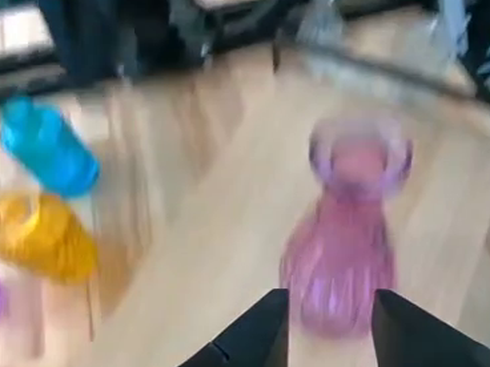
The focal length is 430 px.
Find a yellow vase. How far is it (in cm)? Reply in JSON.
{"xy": [41, 241], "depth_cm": 37.1}
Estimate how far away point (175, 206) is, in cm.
47.2
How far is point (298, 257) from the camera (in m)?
0.274
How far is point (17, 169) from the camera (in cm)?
49.7
